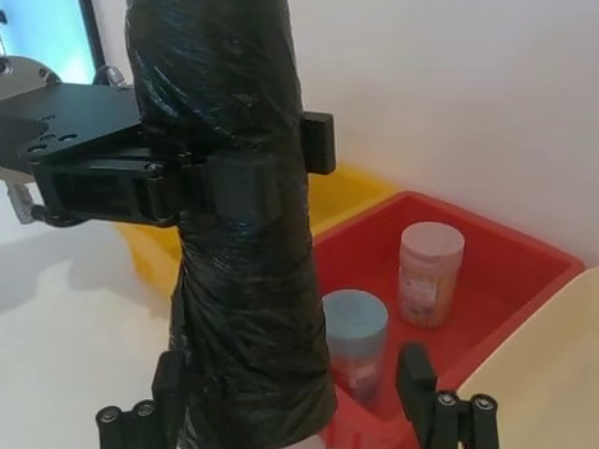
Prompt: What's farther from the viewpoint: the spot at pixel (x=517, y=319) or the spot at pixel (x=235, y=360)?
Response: the spot at pixel (x=517, y=319)

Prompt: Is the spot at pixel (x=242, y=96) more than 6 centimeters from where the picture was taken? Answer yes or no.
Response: yes

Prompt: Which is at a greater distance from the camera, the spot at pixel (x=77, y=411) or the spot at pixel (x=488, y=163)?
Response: the spot at pixel (x=488, y=163)

